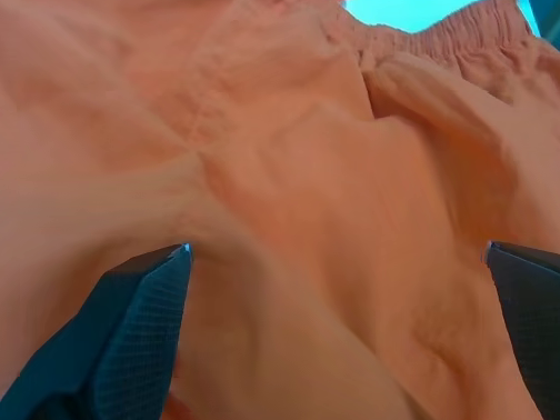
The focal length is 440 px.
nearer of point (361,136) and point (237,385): point (237,385)
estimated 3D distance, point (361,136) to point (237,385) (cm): 11.4
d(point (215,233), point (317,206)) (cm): 5.4
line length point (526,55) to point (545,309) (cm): 18.5
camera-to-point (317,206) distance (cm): 15.2
